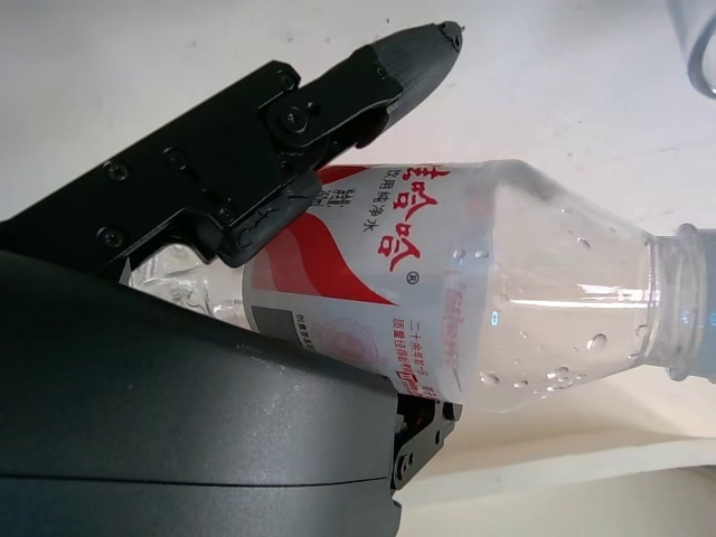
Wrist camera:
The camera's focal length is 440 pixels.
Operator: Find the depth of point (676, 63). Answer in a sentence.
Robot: Measured from the camera, point (676, 63) is 31cm away.
